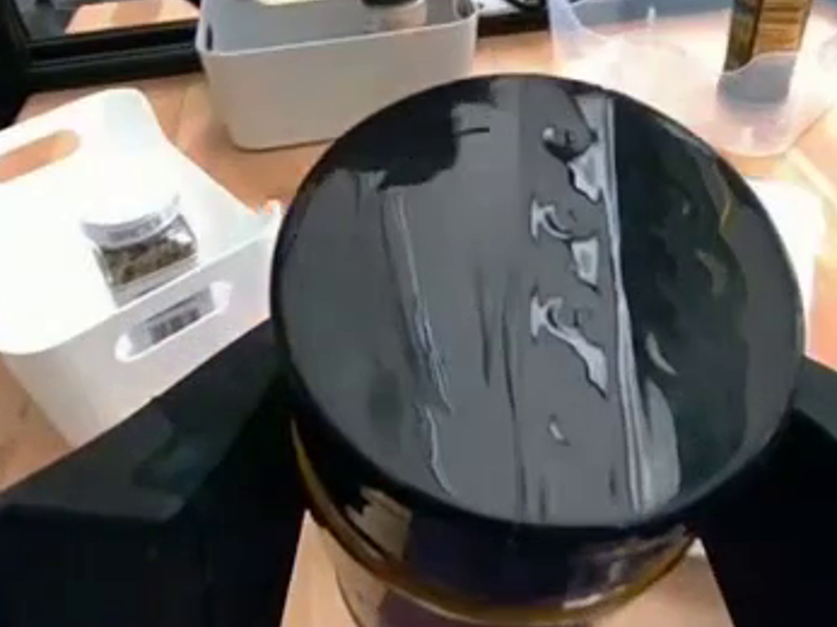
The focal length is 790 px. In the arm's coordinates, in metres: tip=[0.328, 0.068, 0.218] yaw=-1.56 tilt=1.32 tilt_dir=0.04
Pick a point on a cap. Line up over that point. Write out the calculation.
Cap: pixel (534, 314)
Where the gripper would land: below the picture
Offset right in the picture ≈ 0.004 m
Offset up in the picture ≈ -0.032 m (measured parallel to the ground, though from here the point appears above the landing spot)
Picture right, in the arm's axes = (cos(yaw), sin(yaw)) = (cos(-1.56), sin(-1.56)) = (0.011, -1.000)
Picture up, in the arm's axes = (-sin(yaw), cos(yaw)) = (1.000, 0.011)
Move = offset right · picture right + offset up · picture up = 0.004 · (0.011, -1.000) + (-0.032) · (1.000, 0.011) = (-0.032, -0.004) m
New position = tip + move = (0.328, 0.068) + (-0.032, -0.004) = (0.296, 0.064) m
Length of the move = √((-0.032)² + (-0.004)²) = 0.032 m
Already lined up (within 0.02 m)? 0.032 ≥ 0.02, so no
